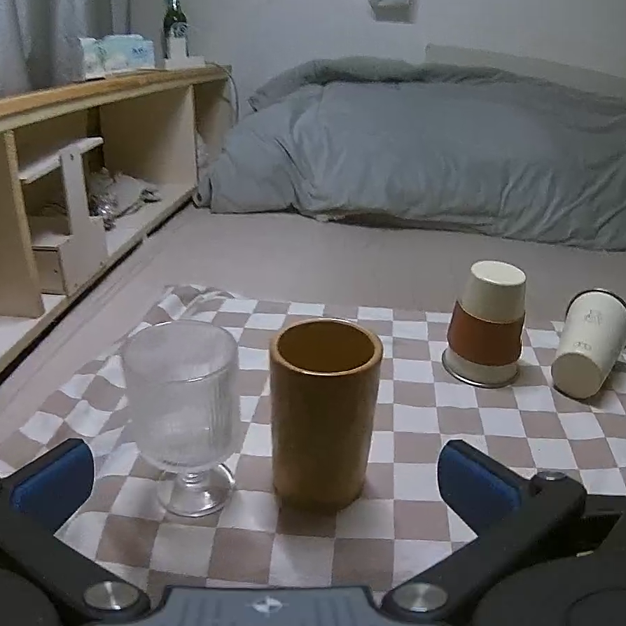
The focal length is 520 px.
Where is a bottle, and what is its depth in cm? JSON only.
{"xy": [174, 22], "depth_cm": 129.9}
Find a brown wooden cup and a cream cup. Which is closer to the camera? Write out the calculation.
Brown wooden cup: at (323, 414), depth ≈ 31.0 cm
Cream cup: at (591, 344), depth ≈ 43.1 cm
Depths: 31.0 < 43.1
Closer: brown wooden cup
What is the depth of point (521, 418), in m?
0.430
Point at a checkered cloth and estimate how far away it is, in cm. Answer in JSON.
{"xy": [407, 442], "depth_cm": 41.4}
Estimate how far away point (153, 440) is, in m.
0.314
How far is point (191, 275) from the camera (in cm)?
83.9
